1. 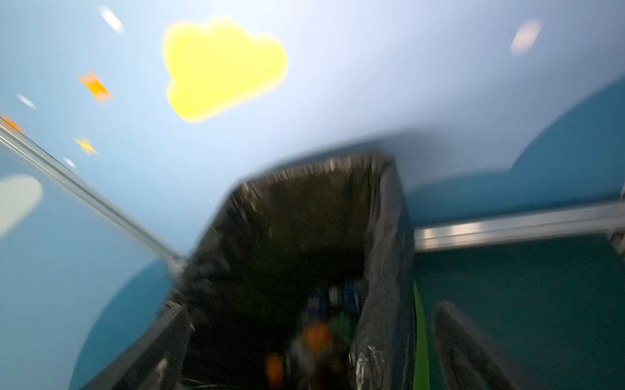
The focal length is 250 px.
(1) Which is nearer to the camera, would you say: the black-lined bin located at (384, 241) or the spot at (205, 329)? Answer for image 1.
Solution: the black-lined bin located at (384, 241)
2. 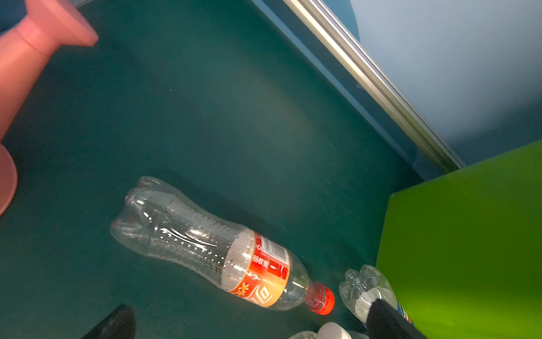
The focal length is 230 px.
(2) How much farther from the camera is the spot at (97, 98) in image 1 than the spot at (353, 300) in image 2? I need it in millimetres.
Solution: 156 mm
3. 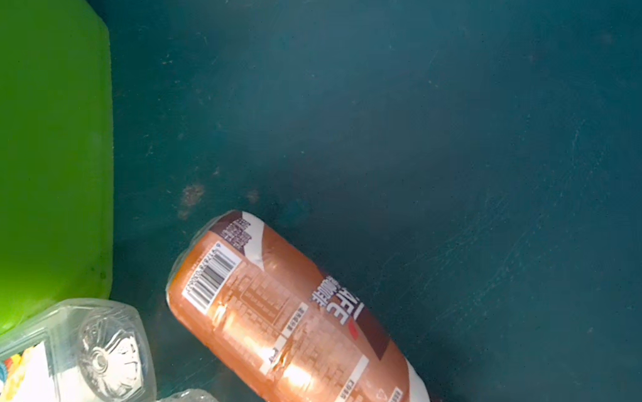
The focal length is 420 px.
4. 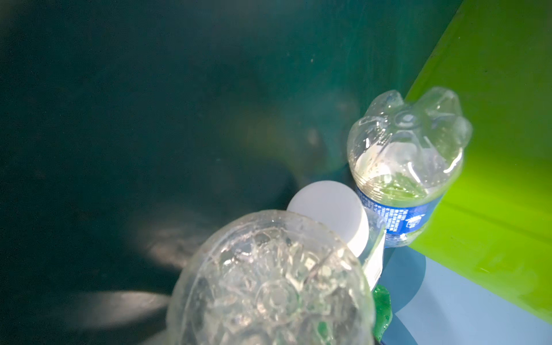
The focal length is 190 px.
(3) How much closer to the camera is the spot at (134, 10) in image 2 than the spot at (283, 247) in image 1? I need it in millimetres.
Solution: 218 mm
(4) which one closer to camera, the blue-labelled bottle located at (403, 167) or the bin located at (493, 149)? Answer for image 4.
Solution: the blue-labelled bottle
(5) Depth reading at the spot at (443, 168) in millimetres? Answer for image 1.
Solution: 477 mm
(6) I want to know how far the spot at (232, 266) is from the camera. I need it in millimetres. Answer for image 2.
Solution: 204 mm
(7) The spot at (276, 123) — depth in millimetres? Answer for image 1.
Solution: 454 mm
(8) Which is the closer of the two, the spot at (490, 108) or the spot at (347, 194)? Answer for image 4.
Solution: the spot at (347, 194)
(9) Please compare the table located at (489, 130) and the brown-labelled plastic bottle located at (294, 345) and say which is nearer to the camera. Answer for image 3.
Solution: the brown-labelled plastic bottle
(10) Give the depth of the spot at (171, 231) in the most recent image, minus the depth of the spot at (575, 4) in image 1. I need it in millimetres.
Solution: -211 mm
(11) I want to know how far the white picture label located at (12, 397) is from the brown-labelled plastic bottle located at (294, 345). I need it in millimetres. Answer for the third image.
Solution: 128 mm
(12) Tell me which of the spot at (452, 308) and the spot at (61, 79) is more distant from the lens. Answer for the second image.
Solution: the spot at (452, 308)
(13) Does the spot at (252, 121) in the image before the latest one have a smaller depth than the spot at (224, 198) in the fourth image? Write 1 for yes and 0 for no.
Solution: 0
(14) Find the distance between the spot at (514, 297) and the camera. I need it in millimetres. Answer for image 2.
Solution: 246 mm
